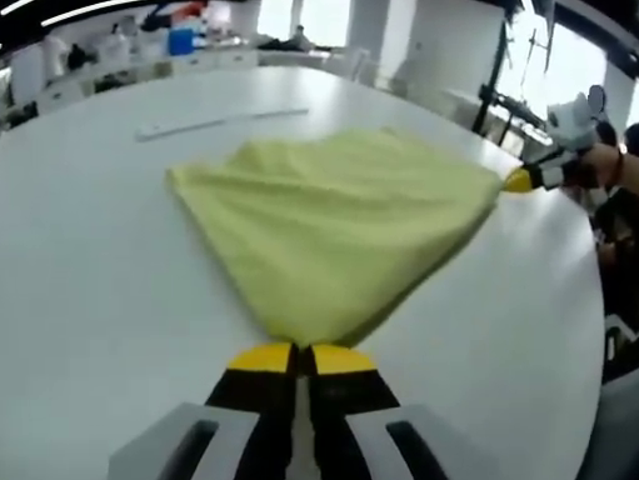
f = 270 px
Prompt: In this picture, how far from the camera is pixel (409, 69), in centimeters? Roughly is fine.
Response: 295 centimeters

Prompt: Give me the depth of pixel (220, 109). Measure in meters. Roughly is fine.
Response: 0.39 meters

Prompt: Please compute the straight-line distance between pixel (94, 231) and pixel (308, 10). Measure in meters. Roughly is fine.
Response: 6.34 meters

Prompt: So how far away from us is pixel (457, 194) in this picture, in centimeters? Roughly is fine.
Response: 26 centimeters

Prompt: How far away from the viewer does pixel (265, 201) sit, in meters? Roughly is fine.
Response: 0.20 meters

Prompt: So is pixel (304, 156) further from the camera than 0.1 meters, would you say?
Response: Yes

